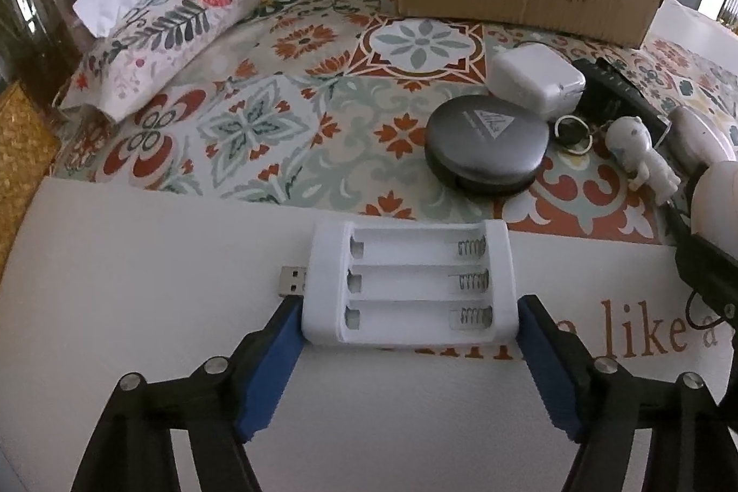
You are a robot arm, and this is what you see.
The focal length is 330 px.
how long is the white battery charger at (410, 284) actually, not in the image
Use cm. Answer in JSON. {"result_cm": 7.6}
